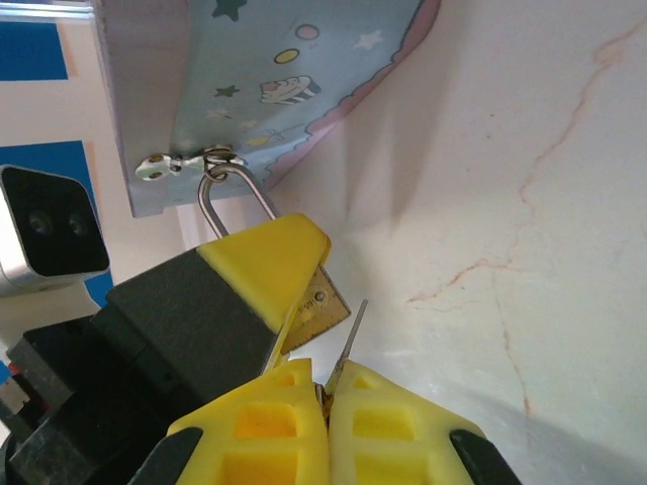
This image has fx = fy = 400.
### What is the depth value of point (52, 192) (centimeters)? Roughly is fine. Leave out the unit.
15

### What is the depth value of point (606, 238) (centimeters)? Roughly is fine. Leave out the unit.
7

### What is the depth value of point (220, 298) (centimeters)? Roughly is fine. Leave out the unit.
12

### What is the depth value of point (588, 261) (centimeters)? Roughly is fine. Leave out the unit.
7

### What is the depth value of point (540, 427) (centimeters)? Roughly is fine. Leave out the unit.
9

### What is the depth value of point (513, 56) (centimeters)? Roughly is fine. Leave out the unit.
8

